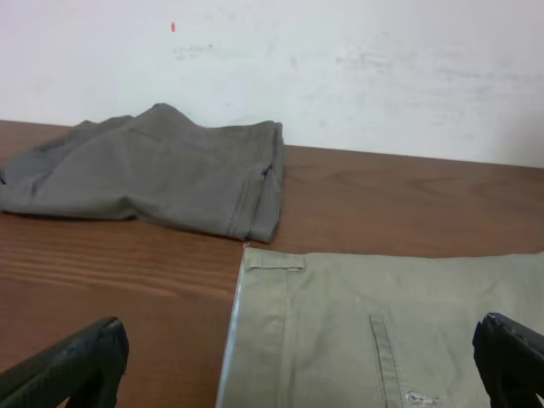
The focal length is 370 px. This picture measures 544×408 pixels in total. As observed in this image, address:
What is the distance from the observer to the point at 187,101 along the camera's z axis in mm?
580

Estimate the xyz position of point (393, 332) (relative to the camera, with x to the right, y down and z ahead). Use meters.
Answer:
(0.100, 0.105, 0.293)

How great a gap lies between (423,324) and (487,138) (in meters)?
0.398

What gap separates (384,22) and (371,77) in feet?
0.248

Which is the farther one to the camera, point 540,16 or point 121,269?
point 540,16

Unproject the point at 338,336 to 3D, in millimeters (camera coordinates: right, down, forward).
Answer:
(53, 106, 290)

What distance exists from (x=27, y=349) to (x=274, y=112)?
42.7 cm

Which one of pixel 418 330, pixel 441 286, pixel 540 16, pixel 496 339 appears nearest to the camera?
pixel 496 339

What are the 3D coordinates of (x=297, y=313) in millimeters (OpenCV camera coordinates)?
(22, 92, 310)

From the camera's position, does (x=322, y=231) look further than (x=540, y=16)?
No

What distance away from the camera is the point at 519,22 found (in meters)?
0.472

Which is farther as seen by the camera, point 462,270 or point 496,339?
point 462,270

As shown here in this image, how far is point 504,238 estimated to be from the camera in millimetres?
410

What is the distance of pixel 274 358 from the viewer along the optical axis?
10.76 inches

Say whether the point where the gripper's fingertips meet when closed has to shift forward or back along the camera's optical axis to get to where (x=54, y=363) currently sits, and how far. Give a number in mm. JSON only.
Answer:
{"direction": "back", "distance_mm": 23}

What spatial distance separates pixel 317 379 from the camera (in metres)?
0.259

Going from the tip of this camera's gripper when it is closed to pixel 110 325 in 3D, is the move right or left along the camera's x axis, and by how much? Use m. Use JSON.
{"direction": "left", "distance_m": 0.046}

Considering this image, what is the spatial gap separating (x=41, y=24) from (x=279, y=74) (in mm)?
342

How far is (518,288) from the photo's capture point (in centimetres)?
33.9

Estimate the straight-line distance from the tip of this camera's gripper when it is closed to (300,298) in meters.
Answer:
0.235

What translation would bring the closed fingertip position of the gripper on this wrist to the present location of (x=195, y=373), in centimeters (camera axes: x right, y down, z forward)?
(-6.0, 8.5, 16.8)

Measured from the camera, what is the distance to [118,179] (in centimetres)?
40.2

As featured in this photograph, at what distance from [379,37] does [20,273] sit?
0.500m

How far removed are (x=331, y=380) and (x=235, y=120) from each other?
43.0cm

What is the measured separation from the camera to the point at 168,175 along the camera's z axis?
41.4cm

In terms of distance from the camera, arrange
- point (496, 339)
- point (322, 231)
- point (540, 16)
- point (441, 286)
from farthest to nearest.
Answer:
point (540, 16)
point (322, 231)
point (441, 286)
point (496, 339)

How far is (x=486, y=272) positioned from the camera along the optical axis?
0.359 meters
